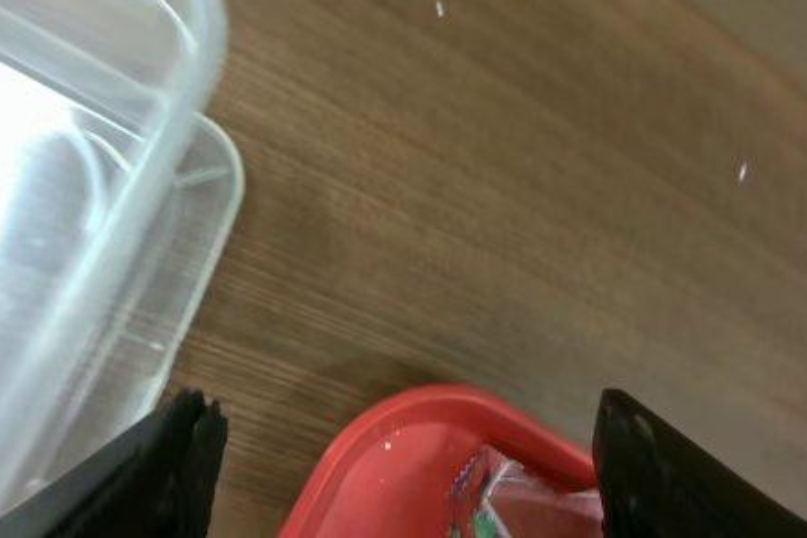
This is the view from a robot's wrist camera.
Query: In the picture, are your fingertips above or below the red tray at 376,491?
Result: above
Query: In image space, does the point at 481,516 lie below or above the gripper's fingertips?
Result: below
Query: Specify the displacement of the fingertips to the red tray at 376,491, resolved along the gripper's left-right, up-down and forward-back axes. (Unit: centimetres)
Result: left: 1.0, then down: 10.9, then forward: 7.3
